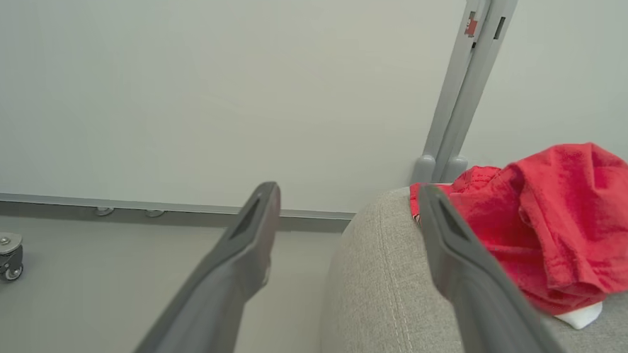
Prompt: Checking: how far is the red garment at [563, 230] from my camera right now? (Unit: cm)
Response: Somewhere near 21.9 cm.

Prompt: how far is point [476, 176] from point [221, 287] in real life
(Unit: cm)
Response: Roughly 29.0 cm.

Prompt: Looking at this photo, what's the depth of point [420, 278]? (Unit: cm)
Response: 29.4 cm, roughly.

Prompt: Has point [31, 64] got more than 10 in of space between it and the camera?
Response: Yep.

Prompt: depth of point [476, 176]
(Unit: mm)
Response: Maybe 310 mm.

